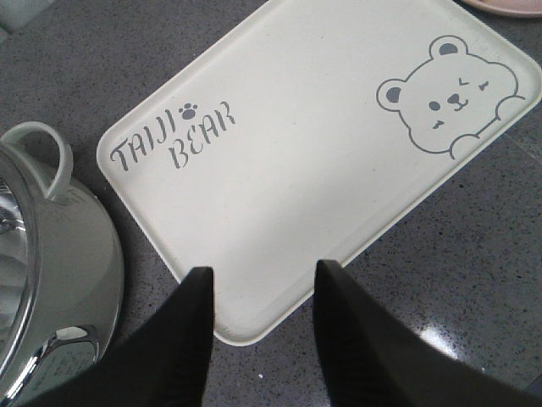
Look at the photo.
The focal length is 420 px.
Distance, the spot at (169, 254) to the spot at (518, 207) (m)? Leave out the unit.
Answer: 0.31
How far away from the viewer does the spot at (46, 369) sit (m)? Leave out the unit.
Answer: 0.29
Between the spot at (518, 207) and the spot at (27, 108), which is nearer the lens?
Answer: spot at (518, 207)
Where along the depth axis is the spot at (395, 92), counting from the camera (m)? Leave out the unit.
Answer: 0.41
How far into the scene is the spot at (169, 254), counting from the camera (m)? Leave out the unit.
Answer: 0.40
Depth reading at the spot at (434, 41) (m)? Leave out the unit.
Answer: 0.42
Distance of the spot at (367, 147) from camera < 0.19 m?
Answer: no
